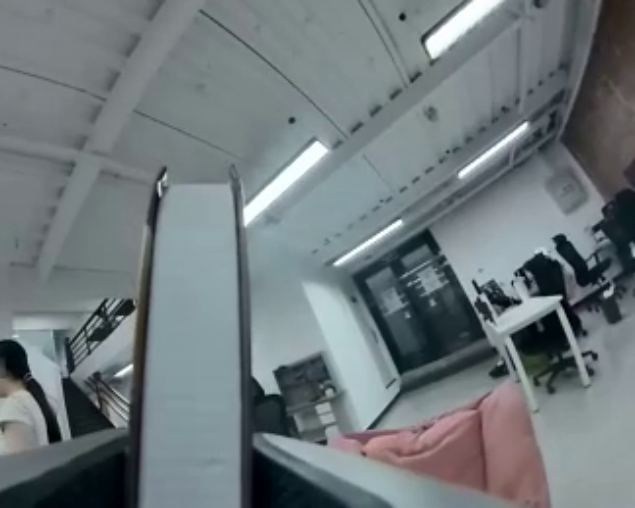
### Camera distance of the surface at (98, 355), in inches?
Approximately 181.5 in.

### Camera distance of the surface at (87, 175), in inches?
Approximately 59.9 in.

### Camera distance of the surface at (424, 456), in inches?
Approximately 30.5 in.

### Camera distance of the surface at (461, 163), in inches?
Approximately 173.0 in.

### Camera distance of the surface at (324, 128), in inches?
Approximately 108.1 in.

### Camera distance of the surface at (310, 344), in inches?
Approximately 166.1 in.

